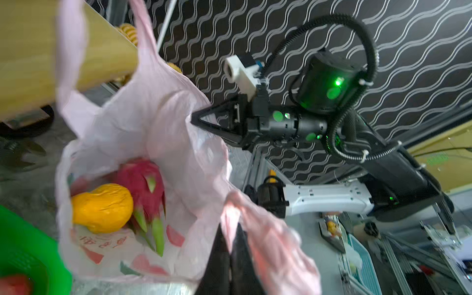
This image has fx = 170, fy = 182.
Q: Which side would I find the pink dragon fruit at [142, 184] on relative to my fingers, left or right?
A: Left.
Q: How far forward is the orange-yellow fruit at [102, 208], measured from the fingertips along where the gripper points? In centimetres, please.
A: 9.0 cm.
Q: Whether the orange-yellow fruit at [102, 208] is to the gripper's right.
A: Nope.
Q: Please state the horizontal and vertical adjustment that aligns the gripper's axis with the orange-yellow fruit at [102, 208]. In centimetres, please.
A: 16.2 cm to the left, 8.0 cm down.
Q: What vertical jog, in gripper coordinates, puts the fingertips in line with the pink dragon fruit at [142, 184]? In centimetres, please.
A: 8.5 cm down.
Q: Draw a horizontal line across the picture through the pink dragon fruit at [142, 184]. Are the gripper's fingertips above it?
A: Nope.
